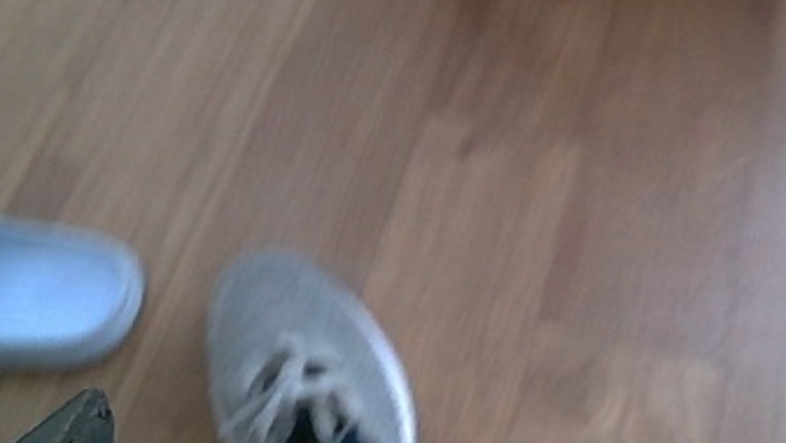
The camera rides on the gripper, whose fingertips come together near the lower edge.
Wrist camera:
### You're trying to reach the grey sneaker seen at x=311, y=399. Move left or right?
Left.

### how far away is the grey sneaker seen at x=311, y=399 from the camera in this shot
(Unit: mm)
433 millimetres.

